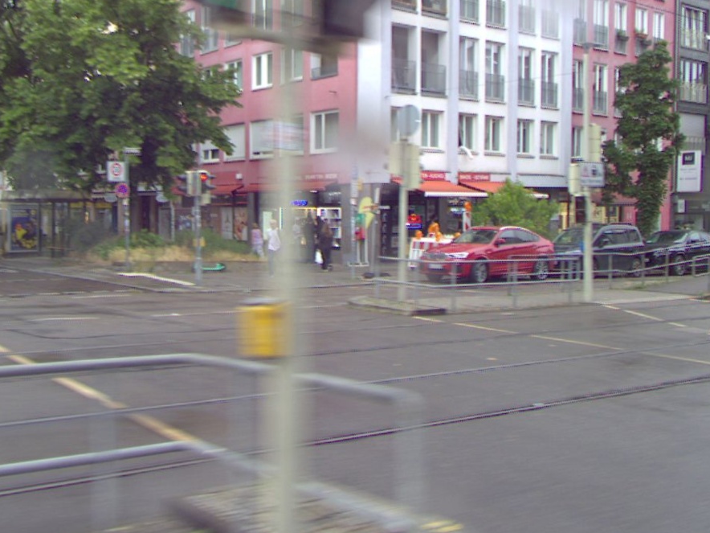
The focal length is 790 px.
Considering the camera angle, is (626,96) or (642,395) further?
(626,96)

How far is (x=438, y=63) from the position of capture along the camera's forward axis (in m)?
31.8

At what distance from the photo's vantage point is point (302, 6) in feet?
9.57

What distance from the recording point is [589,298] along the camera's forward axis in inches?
685

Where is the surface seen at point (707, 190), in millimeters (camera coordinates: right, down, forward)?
(19003, -4127, 47819)

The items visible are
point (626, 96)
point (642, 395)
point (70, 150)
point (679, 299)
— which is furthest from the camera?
point (626, 96)

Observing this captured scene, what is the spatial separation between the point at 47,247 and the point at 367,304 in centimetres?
2191

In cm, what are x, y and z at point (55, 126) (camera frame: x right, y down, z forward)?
(-1013, -454, 2540)

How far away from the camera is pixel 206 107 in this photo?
99.1 ft

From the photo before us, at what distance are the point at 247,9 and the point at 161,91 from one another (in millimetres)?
25965

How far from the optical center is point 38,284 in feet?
62.0

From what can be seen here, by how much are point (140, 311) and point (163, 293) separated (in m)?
4.01

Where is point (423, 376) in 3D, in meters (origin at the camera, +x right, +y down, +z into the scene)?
(0.65, 1.06, 8.30)

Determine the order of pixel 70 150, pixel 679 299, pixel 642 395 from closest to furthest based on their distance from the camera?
1. pixel 642 395
2. pixel 679 299
3. pixel 70 150

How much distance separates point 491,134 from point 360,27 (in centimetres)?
3264

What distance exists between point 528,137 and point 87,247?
19.6 metres

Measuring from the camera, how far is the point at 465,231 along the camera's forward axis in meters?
27.5

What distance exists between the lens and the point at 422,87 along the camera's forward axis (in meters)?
31.1

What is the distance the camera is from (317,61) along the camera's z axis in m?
2.95

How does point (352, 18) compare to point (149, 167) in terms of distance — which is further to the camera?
point (149, 167)

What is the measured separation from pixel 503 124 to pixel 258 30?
32.6 meters

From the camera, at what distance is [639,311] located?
15.1 m
